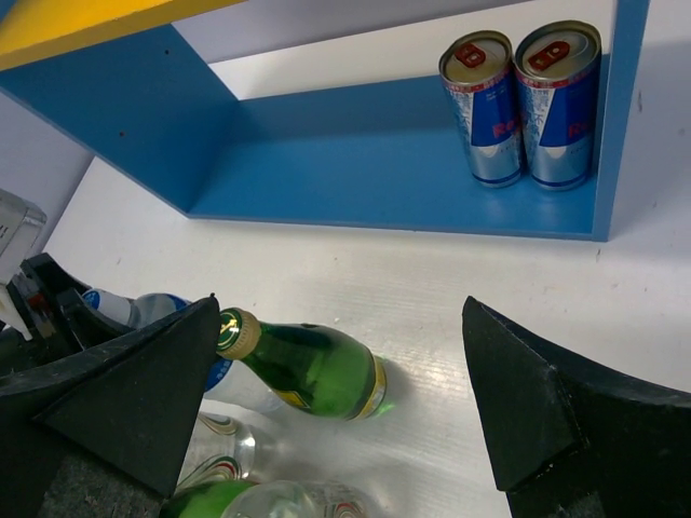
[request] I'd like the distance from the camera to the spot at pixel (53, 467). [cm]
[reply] 7.0 cm.
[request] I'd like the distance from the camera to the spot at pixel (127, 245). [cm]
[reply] 62.8 cm.
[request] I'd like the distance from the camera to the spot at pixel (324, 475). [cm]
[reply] 36.5 cm.
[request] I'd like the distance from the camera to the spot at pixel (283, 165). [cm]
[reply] 54.2 cm.
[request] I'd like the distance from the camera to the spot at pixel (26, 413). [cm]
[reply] 6.4 cm.
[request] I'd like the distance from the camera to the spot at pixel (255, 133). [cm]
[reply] 59.7 cm.
